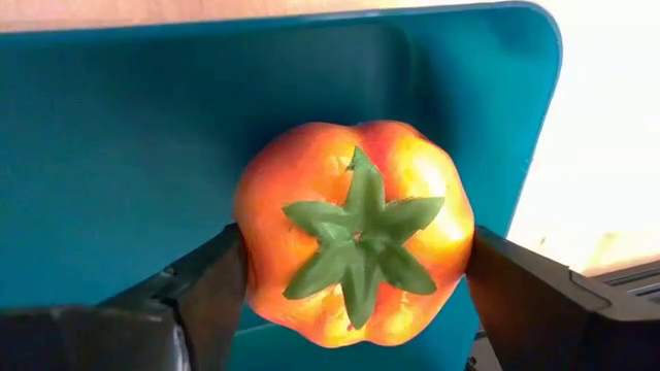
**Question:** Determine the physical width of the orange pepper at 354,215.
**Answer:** about 7 centimeters

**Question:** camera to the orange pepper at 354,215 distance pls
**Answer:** about 9 centimeters

